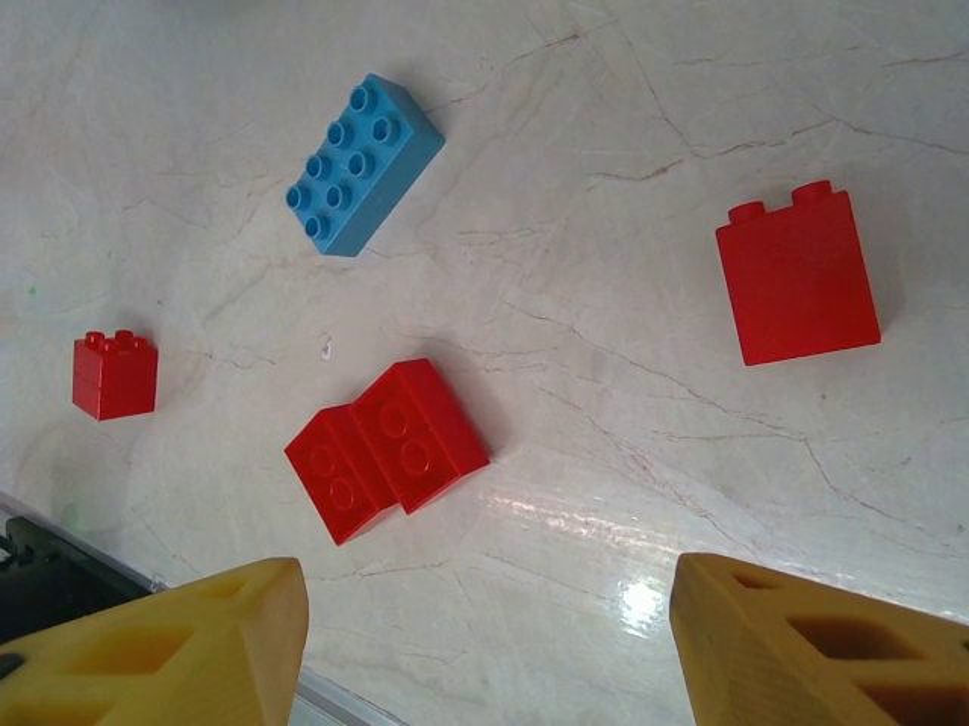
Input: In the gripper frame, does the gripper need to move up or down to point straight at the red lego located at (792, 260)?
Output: up
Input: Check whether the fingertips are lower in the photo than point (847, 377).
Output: yes
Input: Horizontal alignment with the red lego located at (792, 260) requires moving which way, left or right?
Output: right
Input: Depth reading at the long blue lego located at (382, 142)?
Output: about 20.9 cm
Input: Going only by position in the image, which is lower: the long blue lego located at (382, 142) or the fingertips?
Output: the fingertips
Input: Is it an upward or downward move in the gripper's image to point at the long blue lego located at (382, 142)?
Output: up
